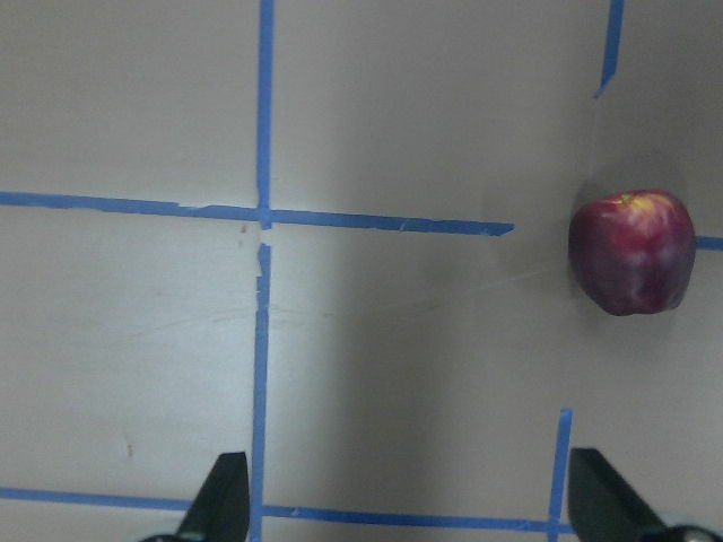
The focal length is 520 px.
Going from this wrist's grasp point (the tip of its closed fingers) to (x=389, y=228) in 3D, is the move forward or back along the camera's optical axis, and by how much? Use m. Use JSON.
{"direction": "forward", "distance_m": 0.230}

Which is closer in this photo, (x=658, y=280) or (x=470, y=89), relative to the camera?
(x=658, y=280)

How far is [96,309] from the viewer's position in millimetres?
400

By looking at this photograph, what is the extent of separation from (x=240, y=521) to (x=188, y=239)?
0.288 m

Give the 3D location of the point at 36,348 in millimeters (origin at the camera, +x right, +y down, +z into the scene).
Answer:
(-253, 58, 404)

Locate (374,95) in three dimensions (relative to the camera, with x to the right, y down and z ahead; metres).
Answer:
(0.007, -0.128, 0.377)

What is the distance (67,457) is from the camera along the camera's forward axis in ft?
1.367

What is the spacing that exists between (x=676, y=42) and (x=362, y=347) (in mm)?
316

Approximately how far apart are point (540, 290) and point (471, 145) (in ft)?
0.397

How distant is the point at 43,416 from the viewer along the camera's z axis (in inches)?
16.21

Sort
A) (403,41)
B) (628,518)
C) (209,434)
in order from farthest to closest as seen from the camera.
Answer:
(209,434) > (403,41) > (628,518)

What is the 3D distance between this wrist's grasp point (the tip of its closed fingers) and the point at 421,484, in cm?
28.4

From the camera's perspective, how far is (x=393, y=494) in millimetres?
420

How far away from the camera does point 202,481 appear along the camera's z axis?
41.9cm

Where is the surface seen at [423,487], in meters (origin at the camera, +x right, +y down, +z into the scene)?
(0.047, 0.171, 0.419)

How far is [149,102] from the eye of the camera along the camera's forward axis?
1.239 ft

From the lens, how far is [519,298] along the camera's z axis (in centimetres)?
39.8

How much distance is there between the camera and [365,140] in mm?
381

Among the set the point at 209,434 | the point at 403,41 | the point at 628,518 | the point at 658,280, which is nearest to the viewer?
the point at 628,518

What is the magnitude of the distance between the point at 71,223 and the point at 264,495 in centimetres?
25.8

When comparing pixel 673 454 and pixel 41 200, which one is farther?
pixel 673 454

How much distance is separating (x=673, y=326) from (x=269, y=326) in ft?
1.017

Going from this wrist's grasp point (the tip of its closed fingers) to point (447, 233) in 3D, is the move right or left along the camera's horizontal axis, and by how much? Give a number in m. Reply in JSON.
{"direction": "right", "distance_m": 0.050}

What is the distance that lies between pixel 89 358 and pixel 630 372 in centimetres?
41.9

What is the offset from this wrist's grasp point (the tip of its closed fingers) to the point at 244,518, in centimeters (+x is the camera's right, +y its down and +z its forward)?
(-4.5, 0.9, -1.9)

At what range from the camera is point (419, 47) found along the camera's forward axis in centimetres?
37.2
